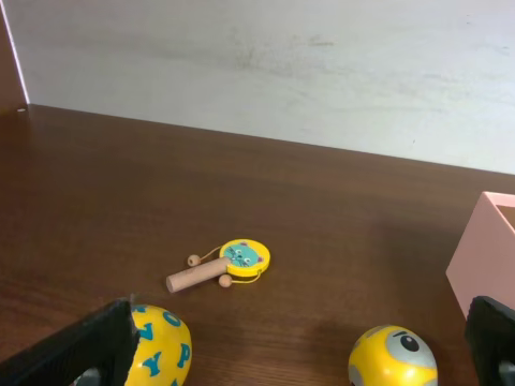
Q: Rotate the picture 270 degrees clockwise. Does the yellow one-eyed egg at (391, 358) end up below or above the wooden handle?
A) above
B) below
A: A
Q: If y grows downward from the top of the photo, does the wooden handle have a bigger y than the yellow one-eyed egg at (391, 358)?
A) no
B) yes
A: A
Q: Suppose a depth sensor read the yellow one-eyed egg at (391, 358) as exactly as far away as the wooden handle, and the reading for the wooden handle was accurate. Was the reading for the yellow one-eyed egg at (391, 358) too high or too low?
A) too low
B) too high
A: B
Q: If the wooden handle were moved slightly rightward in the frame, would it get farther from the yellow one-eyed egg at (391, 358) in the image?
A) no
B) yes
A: A
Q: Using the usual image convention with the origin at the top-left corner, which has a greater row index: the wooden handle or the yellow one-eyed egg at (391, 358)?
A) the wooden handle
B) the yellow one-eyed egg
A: B
